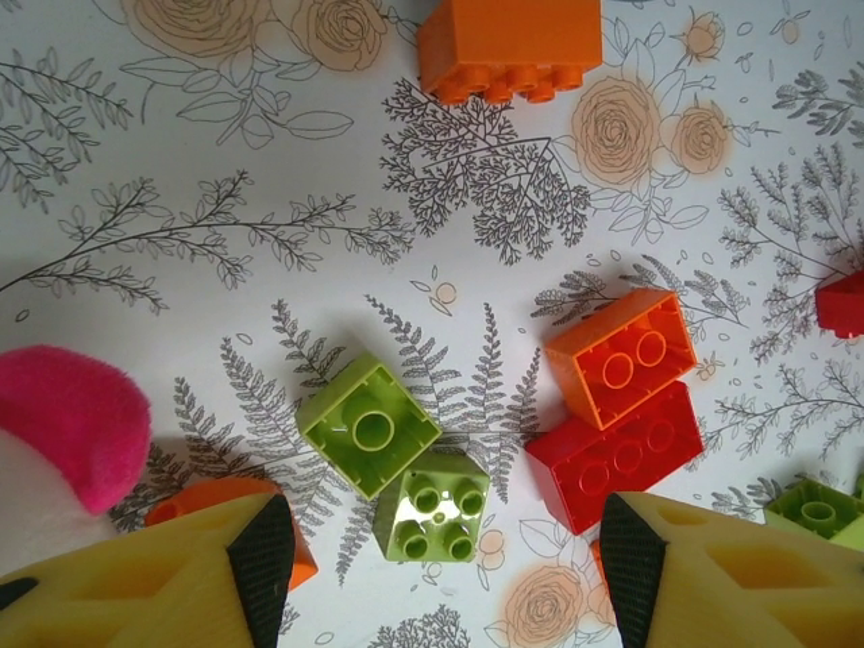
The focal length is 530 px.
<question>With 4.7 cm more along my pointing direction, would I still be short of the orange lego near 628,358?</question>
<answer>yes</answer>
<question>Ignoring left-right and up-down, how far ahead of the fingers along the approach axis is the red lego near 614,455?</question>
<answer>8.4 cm</answer>
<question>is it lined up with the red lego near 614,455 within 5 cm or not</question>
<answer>no</answer>
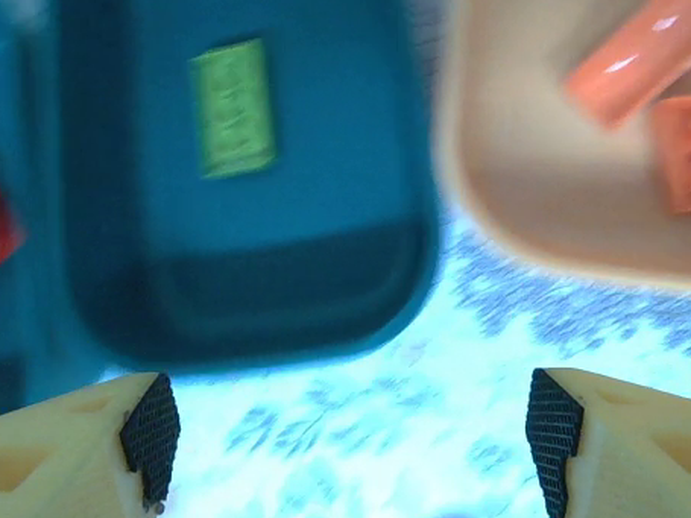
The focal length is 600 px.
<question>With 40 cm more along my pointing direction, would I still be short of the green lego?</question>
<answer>no</answer>
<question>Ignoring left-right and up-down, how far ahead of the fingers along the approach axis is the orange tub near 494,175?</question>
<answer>18.1 cm</answer>
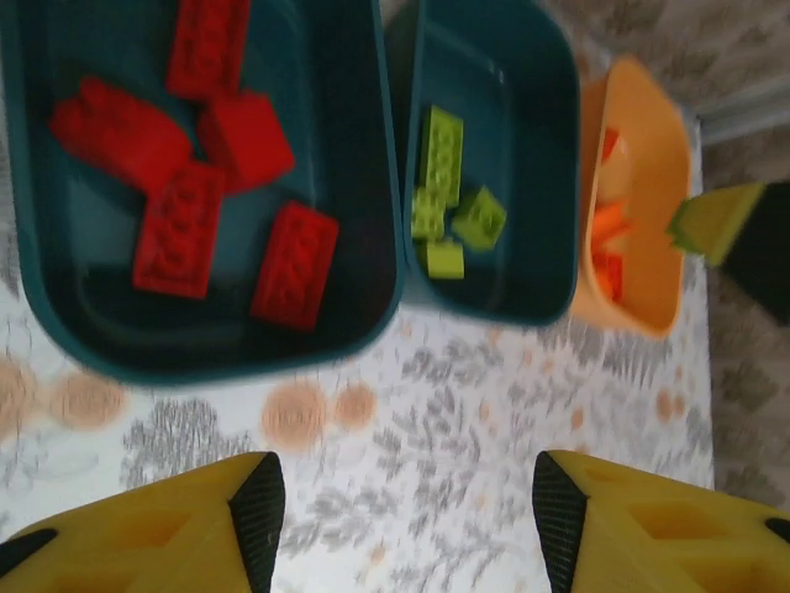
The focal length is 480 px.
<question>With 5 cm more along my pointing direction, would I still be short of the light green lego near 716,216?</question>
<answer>yes</answer>
